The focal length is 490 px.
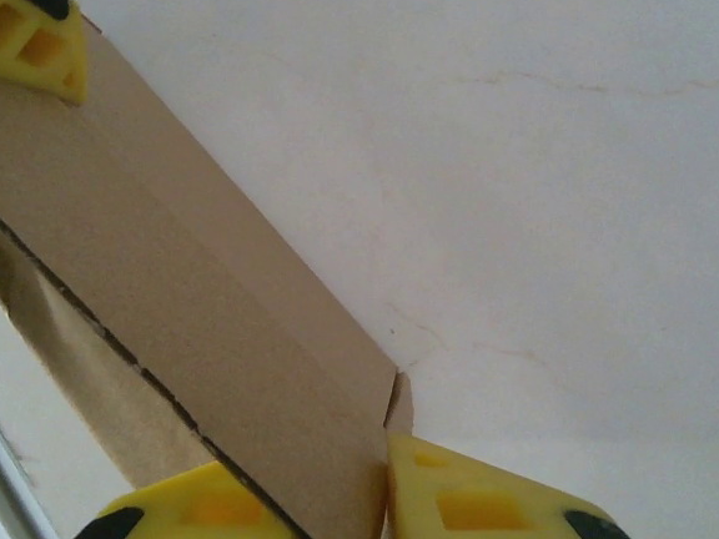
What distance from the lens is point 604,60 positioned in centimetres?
30.2

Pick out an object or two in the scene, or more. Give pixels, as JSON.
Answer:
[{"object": "paper box", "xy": [197, 331]}]

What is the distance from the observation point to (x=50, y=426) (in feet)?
0.86

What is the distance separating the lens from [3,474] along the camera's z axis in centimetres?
25.8

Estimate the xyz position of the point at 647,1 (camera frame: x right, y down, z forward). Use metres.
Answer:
(0.177, -0.165, 0.309)

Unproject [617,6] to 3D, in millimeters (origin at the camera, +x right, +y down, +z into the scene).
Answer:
(159, -162, 309)

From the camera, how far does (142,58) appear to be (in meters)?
0.30

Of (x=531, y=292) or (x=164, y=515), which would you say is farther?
(x=531, y=292)

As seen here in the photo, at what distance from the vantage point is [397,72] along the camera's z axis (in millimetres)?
301

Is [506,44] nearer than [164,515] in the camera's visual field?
No

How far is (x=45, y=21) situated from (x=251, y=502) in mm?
113

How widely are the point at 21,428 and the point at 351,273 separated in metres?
0.20

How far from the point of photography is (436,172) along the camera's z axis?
11.37 inches

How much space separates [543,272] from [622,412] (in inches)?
3.35

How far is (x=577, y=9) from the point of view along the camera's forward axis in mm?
308

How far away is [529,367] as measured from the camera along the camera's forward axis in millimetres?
268

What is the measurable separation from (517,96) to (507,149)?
0.03m

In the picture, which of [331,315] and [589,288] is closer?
[331,315]
